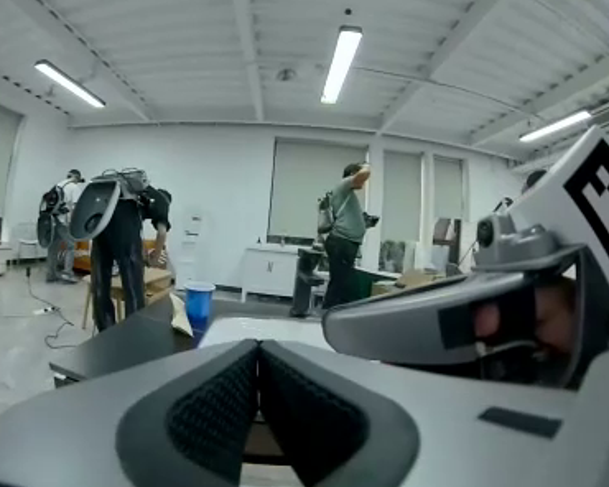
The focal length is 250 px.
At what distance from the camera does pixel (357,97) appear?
3.13 m.

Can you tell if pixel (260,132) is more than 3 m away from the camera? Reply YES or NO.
YES.

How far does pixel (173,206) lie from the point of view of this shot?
3.54 m.

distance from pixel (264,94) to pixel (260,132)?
0.79 m.

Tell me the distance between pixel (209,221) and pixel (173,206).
0.65 m.

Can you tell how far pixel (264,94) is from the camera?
3.05 m.

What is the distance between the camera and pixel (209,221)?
3.67 m.

